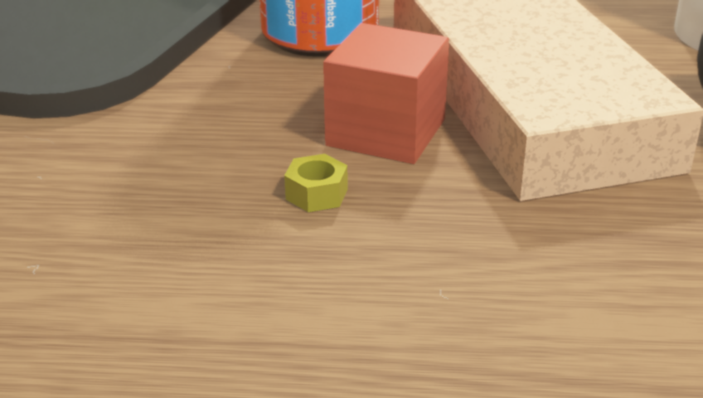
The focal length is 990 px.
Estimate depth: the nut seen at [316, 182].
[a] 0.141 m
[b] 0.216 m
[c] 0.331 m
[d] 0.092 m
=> c
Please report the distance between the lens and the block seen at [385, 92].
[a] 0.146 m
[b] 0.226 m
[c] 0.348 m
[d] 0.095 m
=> c
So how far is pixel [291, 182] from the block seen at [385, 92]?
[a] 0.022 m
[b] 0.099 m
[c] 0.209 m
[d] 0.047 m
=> d
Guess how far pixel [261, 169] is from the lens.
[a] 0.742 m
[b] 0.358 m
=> b
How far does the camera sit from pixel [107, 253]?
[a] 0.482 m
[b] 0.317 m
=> b
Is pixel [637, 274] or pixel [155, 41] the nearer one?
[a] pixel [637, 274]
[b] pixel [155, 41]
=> a
